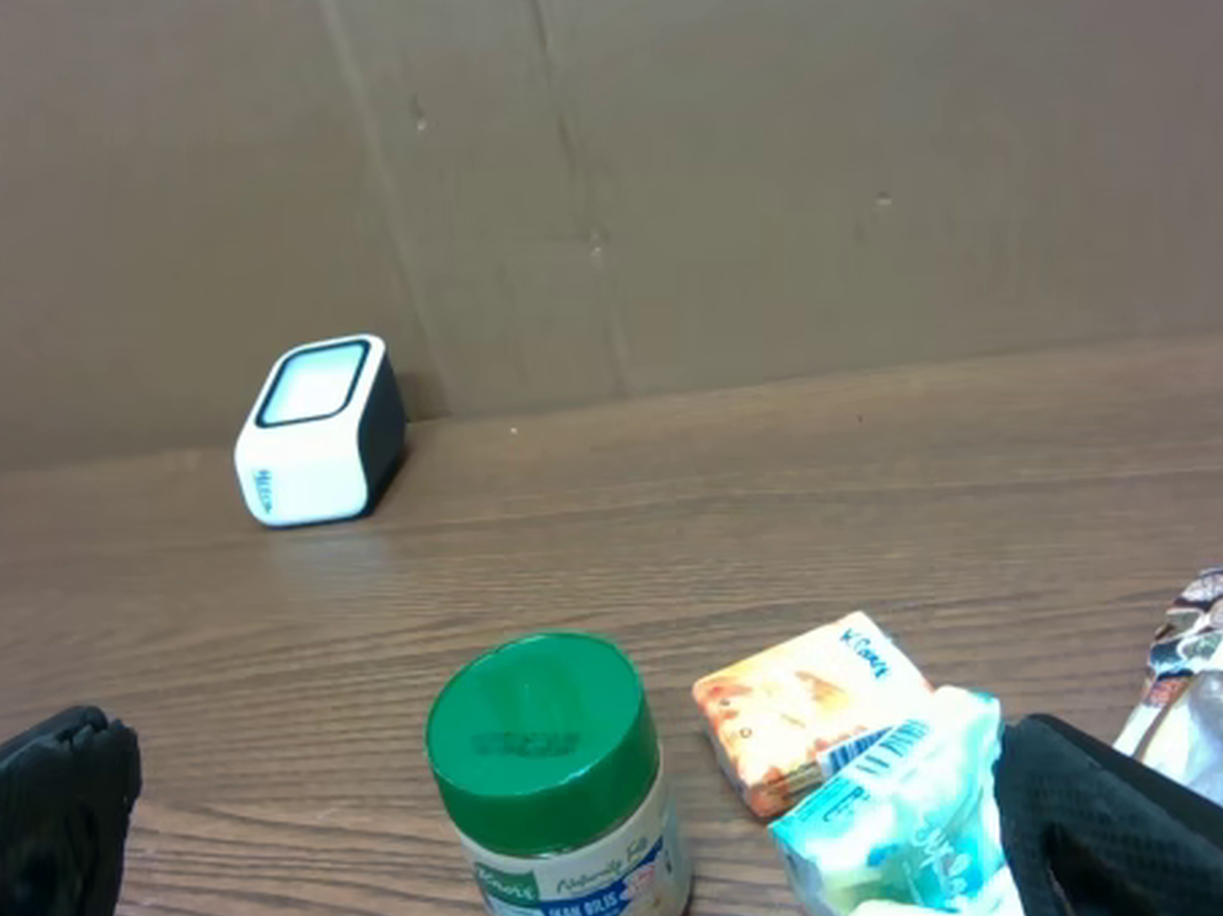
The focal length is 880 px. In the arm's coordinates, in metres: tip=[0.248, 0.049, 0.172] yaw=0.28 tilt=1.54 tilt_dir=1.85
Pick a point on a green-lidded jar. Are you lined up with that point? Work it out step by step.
Green-lidded jar: pixel (550, 774)
Spot straight below the gripper: below the picture
Gap right in the picture ≈ -0.032 m
Gap up in the picture ≈ 0.098 m
Picture right, in the arm's axes = (cos(yaw), sin(yaw)) = (cos(0.28), sin(0.28)) = (0.961, 0.276)
Picture up, in the arm's axes = (-sin(yaw), cos(yaw)) = (-0.276, 0.961)
Move = gap right * picture right + gap up * picture up = -0.032 * (0.961, 0.276) + 0.098 * (-0.276, 0.961) = (-0.058, 0.085) m
Goal = tip + move = (0.248, 0.049) + (-0.058, 0.085) = (0.190, 0.134) m
Distance to move = sqrt((-0.058)^2 + 0.085^2) = 0.103 m
Lined up (within 0.02 m)? 0.103 >= 0.02, so no
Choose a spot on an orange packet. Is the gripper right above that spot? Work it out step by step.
Orange packet: pixel (812, 704)
Spot straight below the gripper: below the picture
Gap right in the picture ≈ 0.046 m
Gap up in the picture ≈ 0.163 m
Picture right, in the arm's axes = (cos(yaw), sin(yaw)) = (cos(0.28), sin(0.28)) = (0.961, 0.276)
Picture up, in the arm's axes = (-sin(yaw), cos(yaw)) = (-0.276, 0.961)
Move = gap right * picture right + gap up * picture up = 0.046 * (0.961, 0.276) + 0.163 * (-0.276, 0.961) = (-0.001, 0.169) m
Goal = tip + move = (0.248, 0.049) + (-0.001, 0.169) = (0.247, 0.218) m
Distance to move = sqrt((-0.001)^2 + 0.169^2) = 0.169 m
Lined up (within 0.02 m)? 0.169 >= 0.02, so no
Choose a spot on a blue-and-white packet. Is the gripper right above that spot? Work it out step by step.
Blue-and-white packet: pixel (893, 804)
Spot straight below the gripper: below the picture
Gap right in the picture ≈ 0.056 m
Gap up in the picture ≈ 0.100 m
Picture right, in the arm's axes = (cos(yaw), sin(yaw)) = (cos(0.28), sin(0.28)) = (0.961, 0.276)
Picture up, in the arm's axes = (-sin(yaw), cos(yaw)) = (-0.276, 0.961)
Move = gap right * picture right + gap up * picture up = 0.056 * (0.961, 0.276) + 0.100 * (-0.276, 0.961) = (0.026, 0.112) m
Goal = tip + move = (0.248, 0.049) + (0.026, 0.112) = (0.274, 0.161) m
Distance to move = sqrt(0.026^2 + 0.112^2) = 0.115 m
Lined up (within 0.02 m)? 0.115 >= 0.02, so no
